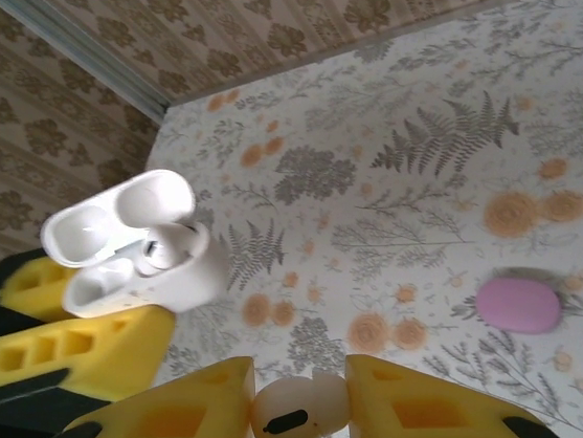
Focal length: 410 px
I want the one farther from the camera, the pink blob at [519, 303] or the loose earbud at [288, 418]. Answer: The pink blob is the more distant one.
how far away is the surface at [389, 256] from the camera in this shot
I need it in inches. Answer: I'd say 16.5 inches.
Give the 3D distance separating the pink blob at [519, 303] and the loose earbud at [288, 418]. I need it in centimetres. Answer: Around 29.2 centimetres.
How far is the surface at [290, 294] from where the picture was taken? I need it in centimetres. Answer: Estimated at 47.0 centimetres.
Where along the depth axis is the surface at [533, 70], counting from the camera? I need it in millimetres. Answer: About 415 millimetres from the camera.
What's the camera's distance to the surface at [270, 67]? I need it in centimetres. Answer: Estimated at 71.7 centimetres.
